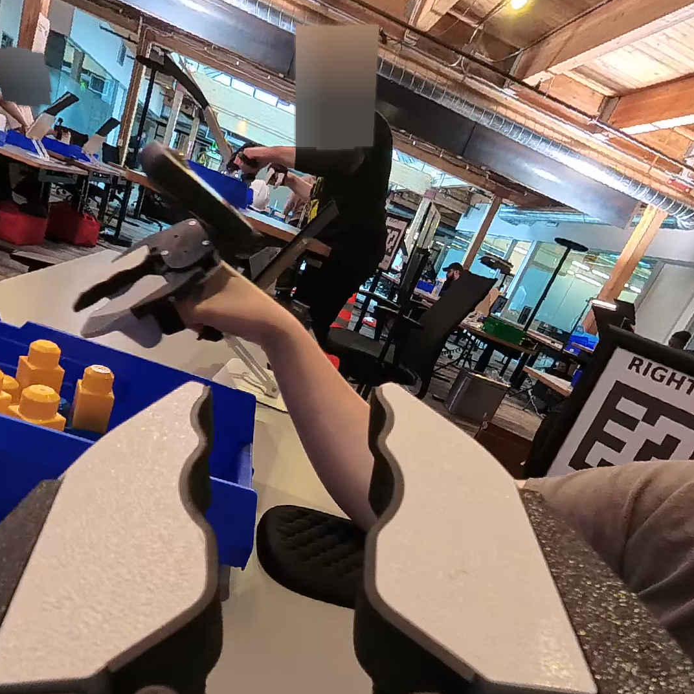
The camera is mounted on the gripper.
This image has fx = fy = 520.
What is the depth value of the marker board located at (631, 425)?
(A) 1153 mm
(B) 801 mm
(C) 1659 mm
-> (B)
depth from camera for pixel (0, 273)
(A) 1824 mm
(B) 1017 mm
(C) 3273 mm
-> (C)
Let me know the depth of pixel (70, 254).
(A) 1483 mm
(B) 2565 mm
(C) 857 mm
(D) 4438 mm
-> (D)
Please identify which of pixel (418, 587) and pixel (423, 371) is nearest the camera.
(A) pixel (418, 587)
(B) pixel (423, 371)
-> (A)
How far from the camera would you say pixel (54, 353) is?
(A) 464 mm
(B) 153 mm
(C) 87 mm
(D) 266 mm
-> (A)
